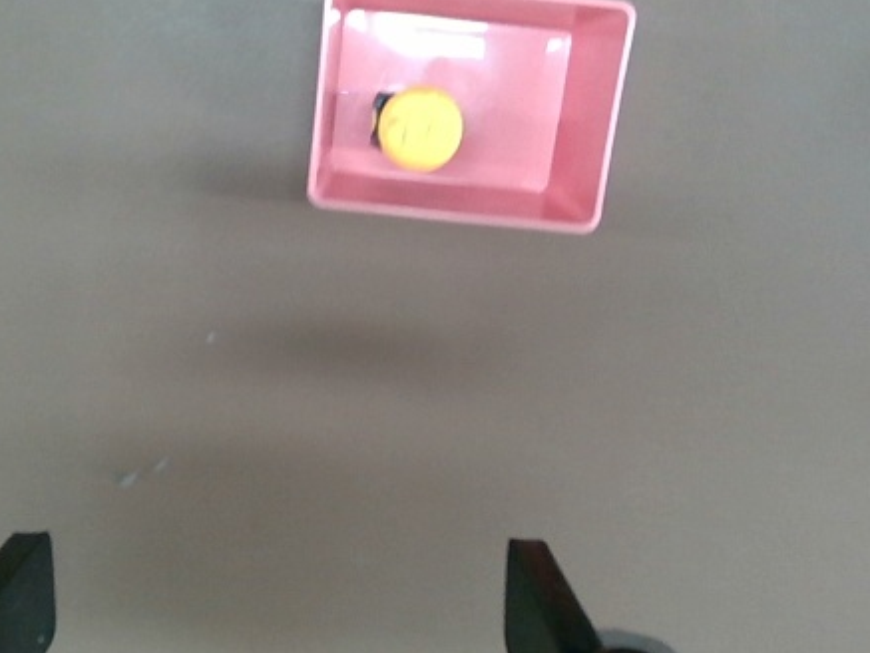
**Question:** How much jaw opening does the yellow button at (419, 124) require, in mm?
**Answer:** 39

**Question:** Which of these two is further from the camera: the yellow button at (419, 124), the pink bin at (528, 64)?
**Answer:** pink bin

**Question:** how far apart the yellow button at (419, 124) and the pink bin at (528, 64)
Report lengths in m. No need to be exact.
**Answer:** 0.11

